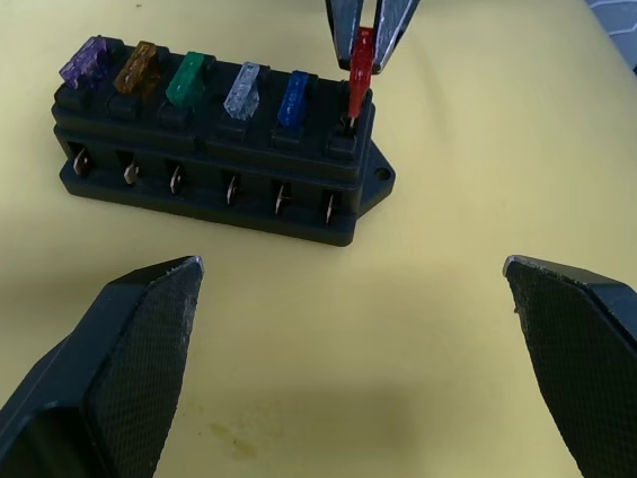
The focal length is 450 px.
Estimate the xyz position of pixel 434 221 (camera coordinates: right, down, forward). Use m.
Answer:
(0.040, -0.006, 0.155)

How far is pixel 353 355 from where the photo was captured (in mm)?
126

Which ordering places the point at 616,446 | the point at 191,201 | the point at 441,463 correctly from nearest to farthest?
the point at 616,446
the point at 441,463
the point at 191,201

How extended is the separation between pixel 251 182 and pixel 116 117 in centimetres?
4.5

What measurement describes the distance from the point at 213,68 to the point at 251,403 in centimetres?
10.2

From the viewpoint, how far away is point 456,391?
0.385ft

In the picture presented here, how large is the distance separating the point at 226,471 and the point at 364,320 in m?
0.055

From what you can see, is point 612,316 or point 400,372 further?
point 400,372

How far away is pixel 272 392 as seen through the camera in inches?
4.69

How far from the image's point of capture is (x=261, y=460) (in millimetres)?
110

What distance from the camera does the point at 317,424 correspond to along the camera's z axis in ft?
0.380

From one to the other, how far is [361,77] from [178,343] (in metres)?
0.074

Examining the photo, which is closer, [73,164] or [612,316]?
[612,316]

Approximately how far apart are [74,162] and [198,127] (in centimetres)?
4.5

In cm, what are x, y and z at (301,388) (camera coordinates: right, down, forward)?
(-0.5, 4.0, 12.0)

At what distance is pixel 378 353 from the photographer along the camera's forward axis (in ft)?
0.414

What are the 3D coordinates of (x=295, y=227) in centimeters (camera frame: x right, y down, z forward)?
(-0.7, -0.4, 14.4)

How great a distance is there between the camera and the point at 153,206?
0.151 metres

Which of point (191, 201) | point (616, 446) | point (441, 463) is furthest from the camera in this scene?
point (191, 201)

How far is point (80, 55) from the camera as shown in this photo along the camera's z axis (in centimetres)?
13.6

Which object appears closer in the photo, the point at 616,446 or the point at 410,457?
the point at 616,446

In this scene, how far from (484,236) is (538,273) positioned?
0.066m

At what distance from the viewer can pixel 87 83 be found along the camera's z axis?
136 mm
